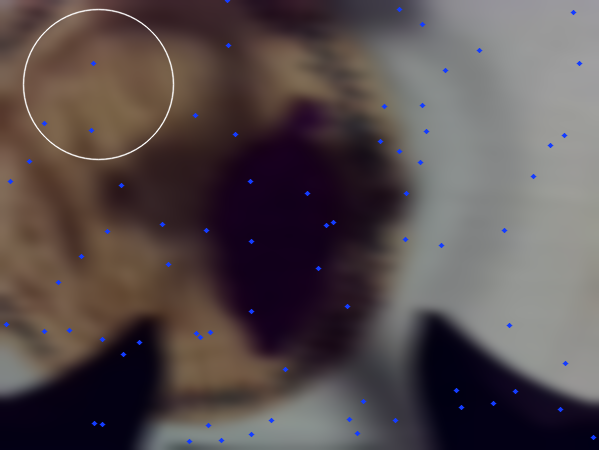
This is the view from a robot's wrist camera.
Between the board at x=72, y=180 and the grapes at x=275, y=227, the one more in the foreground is the grapes.
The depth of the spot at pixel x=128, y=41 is 232 millimeters.
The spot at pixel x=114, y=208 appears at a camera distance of 261 millimeters.
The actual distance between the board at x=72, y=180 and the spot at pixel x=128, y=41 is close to 90 millimeters.
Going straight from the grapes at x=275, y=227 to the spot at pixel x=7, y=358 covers 252 millimeters.
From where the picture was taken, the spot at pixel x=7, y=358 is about 298 millimeters away.
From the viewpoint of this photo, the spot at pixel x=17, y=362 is 298 millimeters away.
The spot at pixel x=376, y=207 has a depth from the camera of 243 millimeters.
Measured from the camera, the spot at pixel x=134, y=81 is 240 millimeters away.
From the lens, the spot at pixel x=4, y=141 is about 251 millimeters away.
